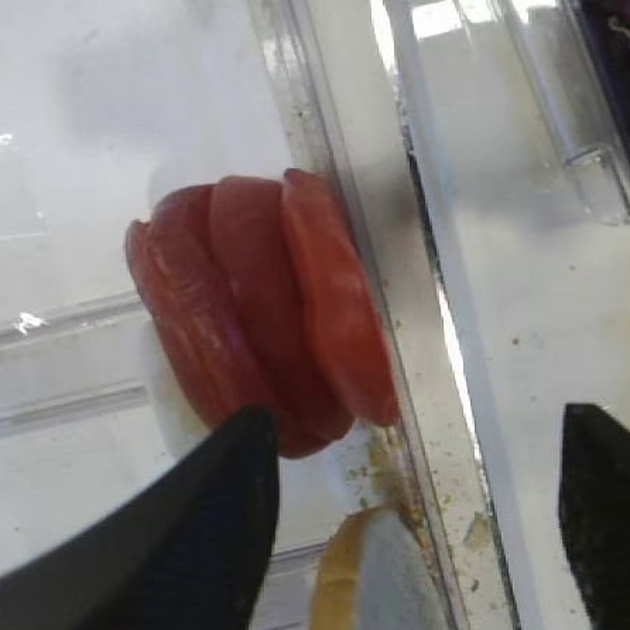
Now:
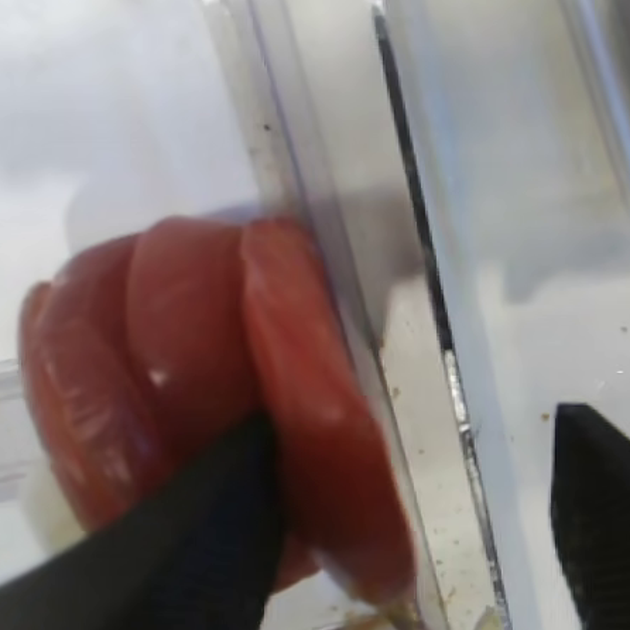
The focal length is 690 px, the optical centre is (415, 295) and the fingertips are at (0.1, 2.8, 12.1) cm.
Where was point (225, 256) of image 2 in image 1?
[274, 202]
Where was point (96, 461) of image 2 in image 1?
[193, 317]
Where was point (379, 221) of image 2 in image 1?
[382, 185]
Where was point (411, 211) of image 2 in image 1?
[406, 162]
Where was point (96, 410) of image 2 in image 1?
[193, 282]
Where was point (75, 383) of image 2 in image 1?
[177, 266]
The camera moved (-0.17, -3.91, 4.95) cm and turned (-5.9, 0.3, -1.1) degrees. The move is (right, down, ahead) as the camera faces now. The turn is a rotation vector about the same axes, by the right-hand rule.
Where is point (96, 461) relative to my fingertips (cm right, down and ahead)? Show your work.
In image 1: (193, 317)
Lens distortion: small
Without the rotation = (193, 317) rotated by (5.9, -0.3, 1.1) degrees = (189, 242)
Parallax in y = 242 - 461 = -219 px
Pixels from centre = 242 - 295 = -53 px
Depth = (focal length × move down - pixels from centre × move ahead) / parallax = (690 × (-3.91) - (-53) × 4.95) / (-219) = (-2697.9 - (-262.35)) / (-219) = -2435.55 / (-219) = 11.1 cm
Right of the camera = (x - centre x) × depth / focal length = (96 - 415) × 11.1 / 690 = -5.1 cm
Down from the camera = (y - centre y) × depth / focal length = (461 - 295) × 11.1 / 690 = 2.7 cm
Offset = (right, down, depth) - fingertips = (-5.1, 2.7, 11.1) - (0.1, 2.8, 12.1) = (-5.2, -0.1, -1.0) cm
If I closed now, would that point be between the fingertips? no
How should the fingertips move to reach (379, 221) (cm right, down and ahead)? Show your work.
In image 1: (382, 185)
Lens distortion: small
Without the rotation = (382, 185) rotated by (5.9, -0.3, 1.1) degrees = (380, 110)
Parallax in y = 110 - 221 = -111 px
Pixels from centre = 110 - 295 = -185 px
Depth = (focal length × move down - pixels from centre × move ahead) / parallax = (690 × (-3.91) - (-185) × 4.95) / (-111) = (-2697.9 - (-915.75)) / (-111) = -1782.15 / (-111) = 16.1 cm
Right of the camera = (x - centre x) × depth / focal length = (379 - 415) × 16.1 / 690 = -0.8 cm
Down from the camera = (y - centre y) × depth / focal length = (221 - 295) × 16.1 / 690 = -1.7 cm
Offset = (right, down, depth) - fingertips = (-0.8, -1.7, 16.1) - (0.1, 2.8, 12.1) = (-0.9, -4.5, 4.0) cm
If I closed now, would that point be between the fingertips? no
